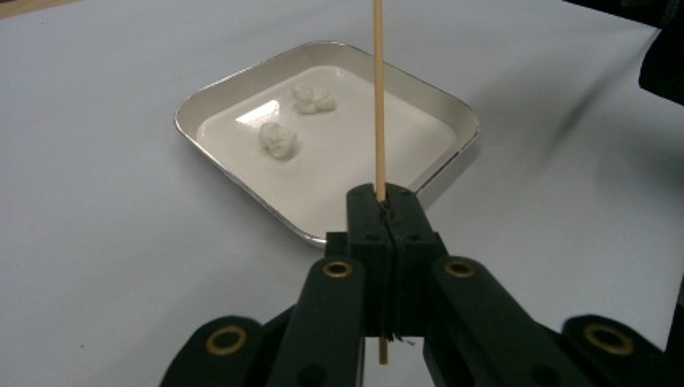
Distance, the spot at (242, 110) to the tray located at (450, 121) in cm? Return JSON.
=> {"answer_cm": 14.4}
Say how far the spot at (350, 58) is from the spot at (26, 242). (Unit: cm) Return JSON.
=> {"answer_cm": 23.3}
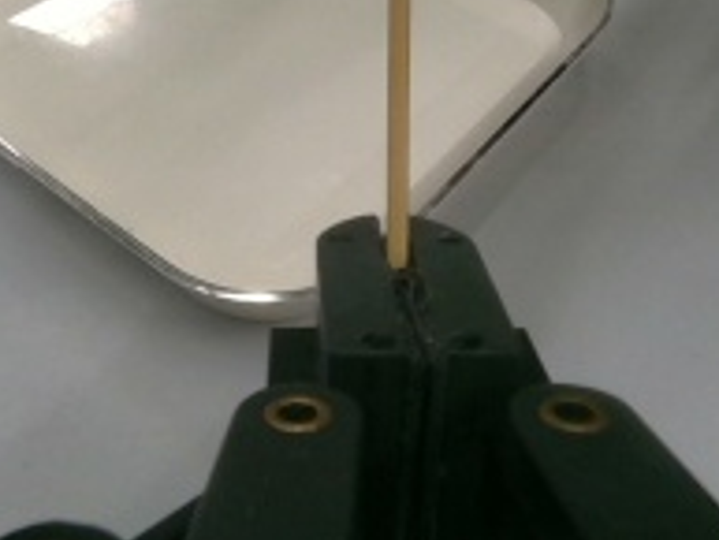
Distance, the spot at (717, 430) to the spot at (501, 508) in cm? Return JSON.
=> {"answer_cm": 9.9}
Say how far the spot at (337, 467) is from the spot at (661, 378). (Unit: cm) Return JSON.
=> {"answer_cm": 11.6}
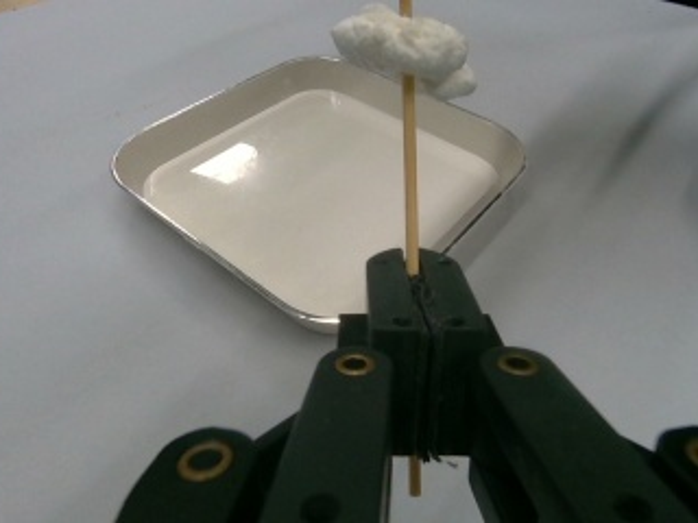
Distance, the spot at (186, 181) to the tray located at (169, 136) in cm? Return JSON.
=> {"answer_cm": 2.6}
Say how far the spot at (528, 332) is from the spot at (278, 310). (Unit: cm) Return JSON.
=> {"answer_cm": 9.5}
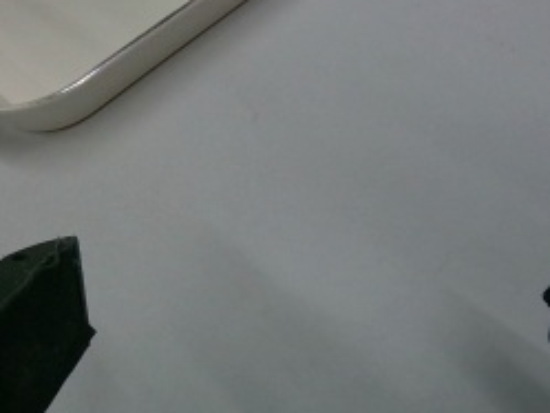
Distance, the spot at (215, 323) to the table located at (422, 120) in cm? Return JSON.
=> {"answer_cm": 8.9}
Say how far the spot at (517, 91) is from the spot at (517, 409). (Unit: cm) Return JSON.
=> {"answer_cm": 9.8}
